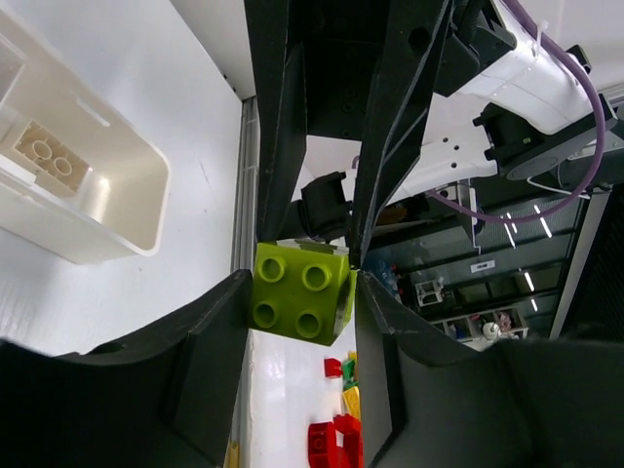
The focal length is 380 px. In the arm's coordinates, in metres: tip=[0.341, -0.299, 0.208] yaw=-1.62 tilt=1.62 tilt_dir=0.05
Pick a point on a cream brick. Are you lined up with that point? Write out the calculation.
Cream brick: pixel (46, 157)
Where the gripper would land, going straight down: (296, 280)
Gap right in the picture ~ -0.056 m
Gap up in the picture ~ 0.124 m
Picture right, in the arm's axes = (cos(yaw), sin(yaw)) = (cos(-1.62), sin(-1.62)) = (-0.049, -0.999)
Picture up, in the arm's axes = (-sin(yaw), cos(yaw)) = (0.999, -0.049)
Move = gap right * picture right + gap up * picture up = -0.056 * (-0.049, -0.999) + 0.124 * (0.999, -0.049) = (0.127, 0.050) m
Target = tip + move = (0.341, -0.299) + (0.127, 0.050) = (0.468, -0.249) m
Distance to move = sqrt(0.127**2 + 0.050**2) = 0.136 m
Lined up (within 0.02 m)? 0.136 >= 0.02, so no
